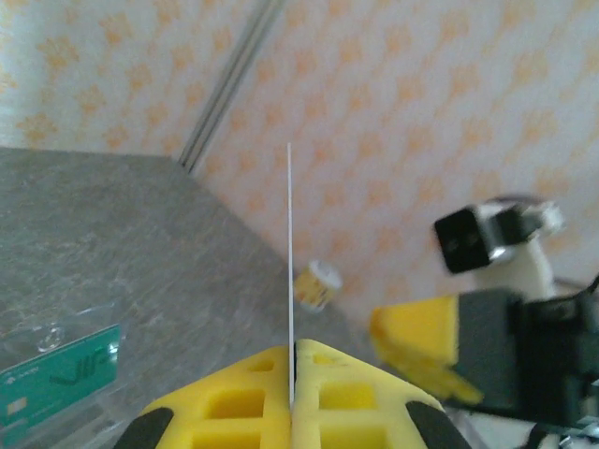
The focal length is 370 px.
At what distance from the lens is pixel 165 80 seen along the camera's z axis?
0.708m

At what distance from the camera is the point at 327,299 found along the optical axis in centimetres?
66.0

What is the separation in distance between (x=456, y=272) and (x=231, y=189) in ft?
2.219

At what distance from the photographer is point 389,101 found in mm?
690

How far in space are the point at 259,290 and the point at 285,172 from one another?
0.947ft

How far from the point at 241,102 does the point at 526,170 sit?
1.905 ft

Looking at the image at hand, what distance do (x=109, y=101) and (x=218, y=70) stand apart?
0.248 meters

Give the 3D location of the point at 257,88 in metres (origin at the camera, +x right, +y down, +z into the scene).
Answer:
(-0.081, -0.300, 0.805)

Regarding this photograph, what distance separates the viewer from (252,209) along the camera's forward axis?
2.783ft

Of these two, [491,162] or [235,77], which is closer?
[491,162]

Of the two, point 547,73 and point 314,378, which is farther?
point 547,73

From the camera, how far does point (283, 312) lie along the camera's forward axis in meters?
0.612

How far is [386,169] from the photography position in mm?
706

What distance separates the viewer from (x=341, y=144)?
29.10 inches

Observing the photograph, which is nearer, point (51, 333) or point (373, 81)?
point (51, 333)

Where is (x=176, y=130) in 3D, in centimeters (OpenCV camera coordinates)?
(-26.5, -21.2, 82.1)

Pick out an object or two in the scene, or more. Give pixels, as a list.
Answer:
- credit card (290, 253)

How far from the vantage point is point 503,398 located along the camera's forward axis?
173 mm
